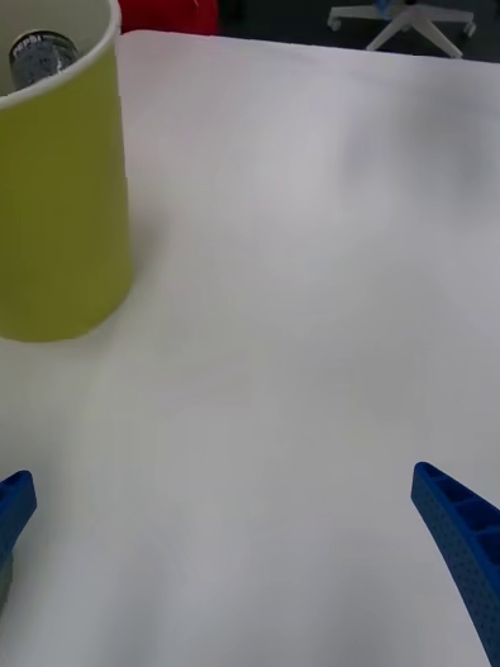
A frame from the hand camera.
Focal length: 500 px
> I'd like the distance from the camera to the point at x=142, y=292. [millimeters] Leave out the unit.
475
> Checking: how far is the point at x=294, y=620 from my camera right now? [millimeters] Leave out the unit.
320
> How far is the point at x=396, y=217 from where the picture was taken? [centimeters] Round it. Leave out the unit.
54
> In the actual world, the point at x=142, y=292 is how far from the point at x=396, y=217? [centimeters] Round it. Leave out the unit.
28
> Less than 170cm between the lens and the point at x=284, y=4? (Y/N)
N
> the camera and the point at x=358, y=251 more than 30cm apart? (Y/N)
Y
